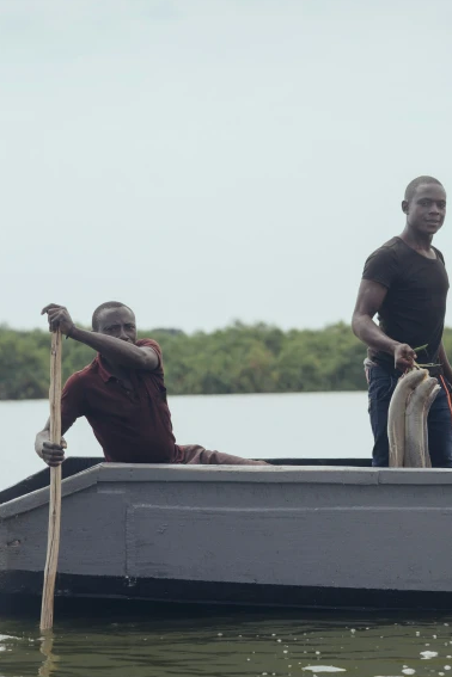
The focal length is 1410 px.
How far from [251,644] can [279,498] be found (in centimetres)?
78

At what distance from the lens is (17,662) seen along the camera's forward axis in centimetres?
723

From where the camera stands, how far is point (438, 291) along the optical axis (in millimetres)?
8038

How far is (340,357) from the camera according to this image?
7118 centimetres

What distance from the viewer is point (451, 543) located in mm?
7495

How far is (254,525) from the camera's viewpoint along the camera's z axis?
7598 millimetres

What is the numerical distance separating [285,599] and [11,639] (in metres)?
1.52

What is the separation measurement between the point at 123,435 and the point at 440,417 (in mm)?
1829

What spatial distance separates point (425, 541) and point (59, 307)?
230 cm

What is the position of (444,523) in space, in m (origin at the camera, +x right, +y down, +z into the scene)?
(1.15, 0.98, 7.47)

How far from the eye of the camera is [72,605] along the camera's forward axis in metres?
7.90

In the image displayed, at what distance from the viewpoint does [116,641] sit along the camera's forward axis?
748 centimetres

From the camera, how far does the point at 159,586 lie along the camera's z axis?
778 centimetres

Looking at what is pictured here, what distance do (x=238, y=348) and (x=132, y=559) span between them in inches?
2552

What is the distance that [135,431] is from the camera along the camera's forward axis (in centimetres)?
791

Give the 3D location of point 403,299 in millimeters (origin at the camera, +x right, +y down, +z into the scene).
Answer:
(1005, -223, 7975)

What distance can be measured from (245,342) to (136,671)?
217 ft

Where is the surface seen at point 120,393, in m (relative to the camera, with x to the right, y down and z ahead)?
(-0.59, 0.31, 7.86)
